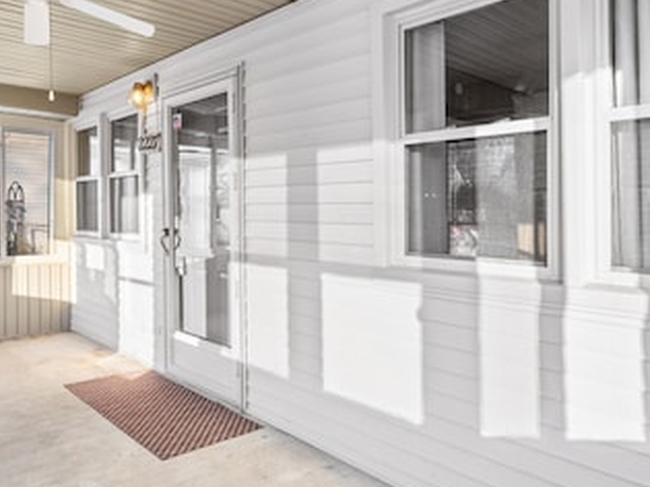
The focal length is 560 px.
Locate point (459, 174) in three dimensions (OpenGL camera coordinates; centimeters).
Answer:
(65, 34, -268)

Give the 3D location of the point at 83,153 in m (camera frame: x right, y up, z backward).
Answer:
(-2.72, 1.03, -6.41)

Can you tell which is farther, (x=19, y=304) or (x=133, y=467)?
(x=19, y=304)

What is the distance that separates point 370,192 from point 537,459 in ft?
4.83

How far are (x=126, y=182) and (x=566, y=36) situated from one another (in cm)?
444

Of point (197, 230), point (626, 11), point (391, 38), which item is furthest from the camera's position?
point (197, 230)

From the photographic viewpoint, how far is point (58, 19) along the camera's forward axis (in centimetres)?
376

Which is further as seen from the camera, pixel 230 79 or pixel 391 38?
pixel 230 79

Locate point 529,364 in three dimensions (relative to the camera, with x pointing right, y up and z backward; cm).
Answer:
(87, -50, -239)

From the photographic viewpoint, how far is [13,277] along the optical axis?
628 cm

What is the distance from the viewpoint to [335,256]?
3.23 metres

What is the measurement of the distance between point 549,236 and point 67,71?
4620mm

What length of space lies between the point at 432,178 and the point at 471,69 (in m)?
0.56

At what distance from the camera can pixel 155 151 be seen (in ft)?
15.9

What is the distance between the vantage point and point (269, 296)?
3.72 metres

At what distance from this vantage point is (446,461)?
2.71m

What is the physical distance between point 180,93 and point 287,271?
6.23 feet

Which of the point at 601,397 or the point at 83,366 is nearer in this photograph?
the point at 601,397

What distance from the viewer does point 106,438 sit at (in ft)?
11.8

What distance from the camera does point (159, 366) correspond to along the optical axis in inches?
195

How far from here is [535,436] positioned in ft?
7.80

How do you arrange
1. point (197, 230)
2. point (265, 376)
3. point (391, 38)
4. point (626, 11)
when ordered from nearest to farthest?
1. point (626, 11)
2. point (391, 38)
3. point (265, 376)
4. point (197, 230)

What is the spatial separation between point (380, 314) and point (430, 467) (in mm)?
770
